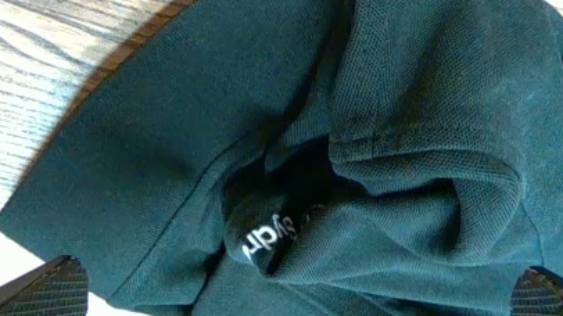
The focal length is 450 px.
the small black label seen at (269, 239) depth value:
158 mm
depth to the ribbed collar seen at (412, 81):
125 mm
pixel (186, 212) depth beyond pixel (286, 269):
33 mm
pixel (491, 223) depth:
132 mm
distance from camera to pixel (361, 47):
122 mm
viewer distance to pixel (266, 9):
147 mm
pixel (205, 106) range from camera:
165 mm
